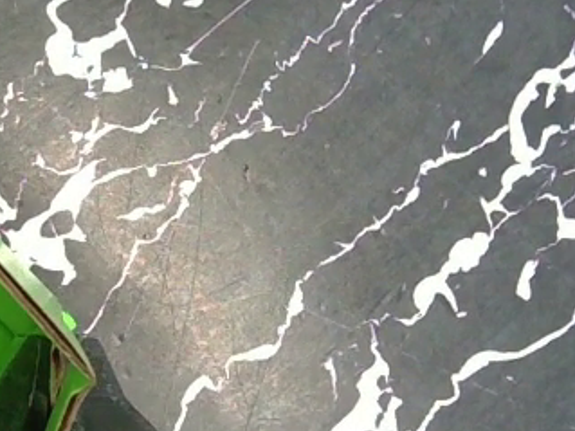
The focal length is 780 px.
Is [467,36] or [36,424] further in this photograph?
[467,36]

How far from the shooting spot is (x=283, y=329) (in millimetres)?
220

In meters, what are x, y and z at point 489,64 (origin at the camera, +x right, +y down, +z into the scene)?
(0.054, -0.042, 0.242)

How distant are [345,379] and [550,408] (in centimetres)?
6.3

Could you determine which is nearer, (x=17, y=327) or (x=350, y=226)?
(x=17, y=327)

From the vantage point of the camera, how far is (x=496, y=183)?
241 millimetres

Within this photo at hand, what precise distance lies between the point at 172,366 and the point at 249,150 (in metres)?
0.063

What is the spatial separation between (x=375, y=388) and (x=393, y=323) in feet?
0.062

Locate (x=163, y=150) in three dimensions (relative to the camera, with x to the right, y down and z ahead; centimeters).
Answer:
(-3.4, -1.7, 21.0)

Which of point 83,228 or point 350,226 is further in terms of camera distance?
point 350,226

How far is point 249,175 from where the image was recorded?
0.715 ft

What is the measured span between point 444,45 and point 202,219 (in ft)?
0.277

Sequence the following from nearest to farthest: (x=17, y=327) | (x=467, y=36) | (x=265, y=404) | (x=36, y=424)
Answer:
(x=36, y=424), (x=17, y=327), (x=265, y=404), (x=467, y=36)

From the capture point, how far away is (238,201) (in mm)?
217

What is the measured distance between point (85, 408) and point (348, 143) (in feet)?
0.470

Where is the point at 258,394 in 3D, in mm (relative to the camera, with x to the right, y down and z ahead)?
(-8, 49, 217)

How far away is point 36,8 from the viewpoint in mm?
200

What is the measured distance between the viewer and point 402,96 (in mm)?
233

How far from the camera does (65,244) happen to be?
0.660 feet

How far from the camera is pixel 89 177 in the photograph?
0.204 metres

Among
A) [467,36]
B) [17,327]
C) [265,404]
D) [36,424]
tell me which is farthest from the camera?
[467,36]

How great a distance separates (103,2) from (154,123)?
0.114ft

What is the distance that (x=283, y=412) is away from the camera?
21.9cm
